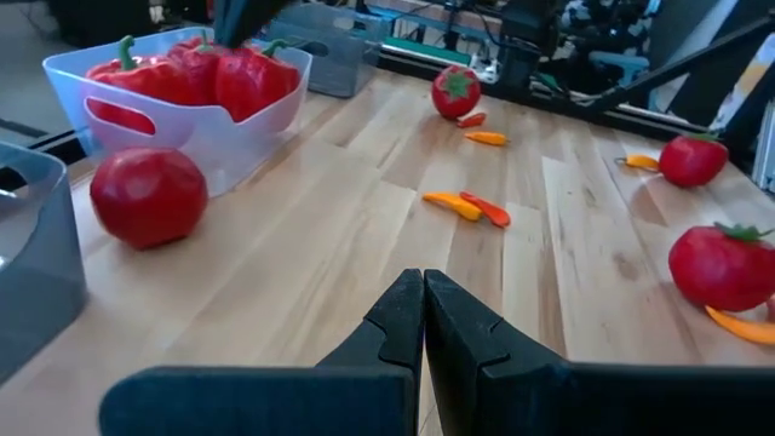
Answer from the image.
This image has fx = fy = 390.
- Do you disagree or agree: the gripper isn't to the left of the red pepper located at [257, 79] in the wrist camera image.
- agree
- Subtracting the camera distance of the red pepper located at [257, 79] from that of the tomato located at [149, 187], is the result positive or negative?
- negative
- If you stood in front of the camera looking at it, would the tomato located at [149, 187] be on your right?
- yes
